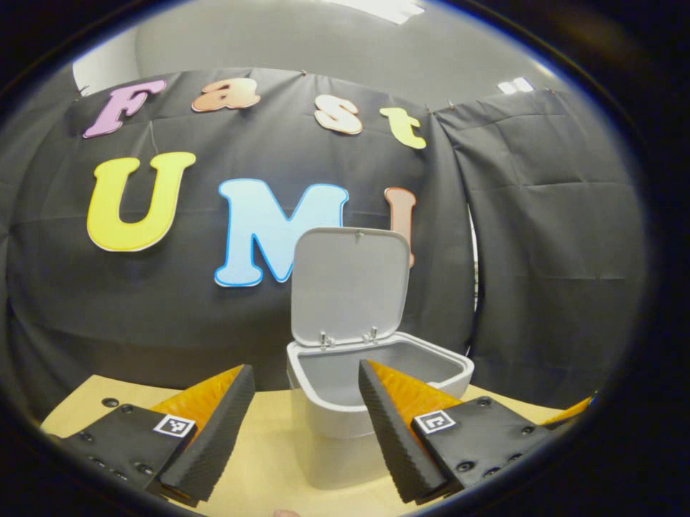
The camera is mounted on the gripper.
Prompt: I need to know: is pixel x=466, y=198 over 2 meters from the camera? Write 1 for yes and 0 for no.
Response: 0

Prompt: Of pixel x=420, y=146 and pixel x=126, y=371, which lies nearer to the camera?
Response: Pixel x=126, y=371, by the look of it.

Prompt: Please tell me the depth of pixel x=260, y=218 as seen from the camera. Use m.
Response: I'd estimate 0.575 meters.

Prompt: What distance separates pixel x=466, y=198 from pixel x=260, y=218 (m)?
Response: Just about 0.840 meters.

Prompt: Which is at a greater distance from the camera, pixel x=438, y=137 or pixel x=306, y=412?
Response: Pixel x=438, y=137 is the more distant one.

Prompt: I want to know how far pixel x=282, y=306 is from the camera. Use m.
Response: Around 0.610 meters.

